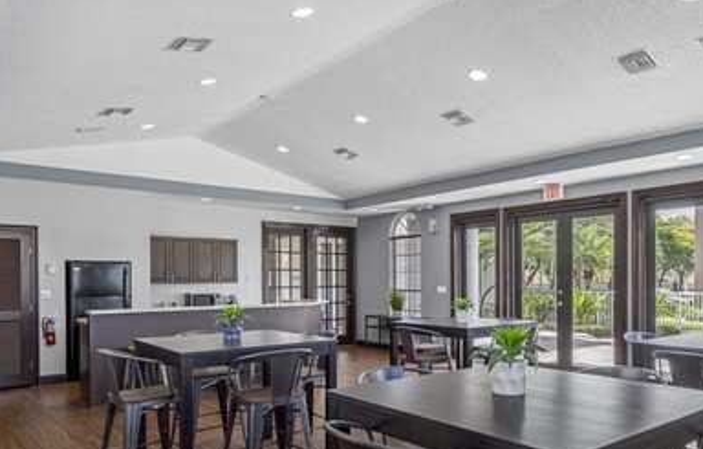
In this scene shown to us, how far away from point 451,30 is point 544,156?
256 centimetres

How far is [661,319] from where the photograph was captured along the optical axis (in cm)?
622

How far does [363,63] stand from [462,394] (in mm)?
3755

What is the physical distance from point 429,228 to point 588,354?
10.8 feet

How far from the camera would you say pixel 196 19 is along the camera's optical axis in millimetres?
3626

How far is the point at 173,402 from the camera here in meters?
3.58

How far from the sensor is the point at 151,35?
12.5 feet

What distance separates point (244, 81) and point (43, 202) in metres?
3.91

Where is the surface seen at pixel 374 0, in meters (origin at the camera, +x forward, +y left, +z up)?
(3.59, -0.15, 1.31)

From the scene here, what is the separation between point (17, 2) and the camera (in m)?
3.05

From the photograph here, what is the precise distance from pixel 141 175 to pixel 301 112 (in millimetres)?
2684

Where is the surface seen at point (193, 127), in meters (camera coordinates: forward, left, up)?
(7.01, 1.80, 1.08)

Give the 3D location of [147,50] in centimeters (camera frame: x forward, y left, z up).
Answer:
(407, 132, 112)

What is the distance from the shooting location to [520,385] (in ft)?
6.90

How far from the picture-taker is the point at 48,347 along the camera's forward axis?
7417mm

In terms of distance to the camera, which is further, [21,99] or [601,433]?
[21,99]

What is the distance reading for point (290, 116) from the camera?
6.82 m

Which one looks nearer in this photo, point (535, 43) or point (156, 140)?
point (535, 43)

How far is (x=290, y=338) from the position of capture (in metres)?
4.27

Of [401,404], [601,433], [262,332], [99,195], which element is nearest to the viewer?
[601,433]

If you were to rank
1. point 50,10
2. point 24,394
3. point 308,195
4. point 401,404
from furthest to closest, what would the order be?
point 308,195
point 24,394
point 50,10
point 401,404

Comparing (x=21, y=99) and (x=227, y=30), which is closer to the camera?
(x=227, y=30)

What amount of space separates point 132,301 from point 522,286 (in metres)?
5.39
